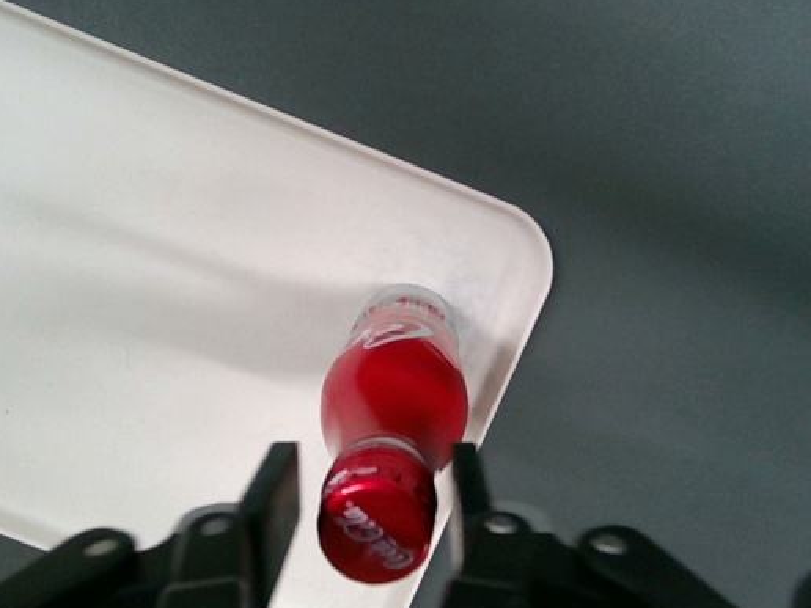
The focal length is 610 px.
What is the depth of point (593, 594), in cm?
9.5
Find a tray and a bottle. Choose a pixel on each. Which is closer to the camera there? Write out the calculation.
Tray: pixel (139, 255), depth ≈ 31.7 cm
Bottle: pixel (393, 412), depth ≈ 18.1 cm
Compare the depths: 18.1 < 31.7
Closer to the camera: bottle
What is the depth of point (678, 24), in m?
0.297
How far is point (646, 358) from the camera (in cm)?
31.9
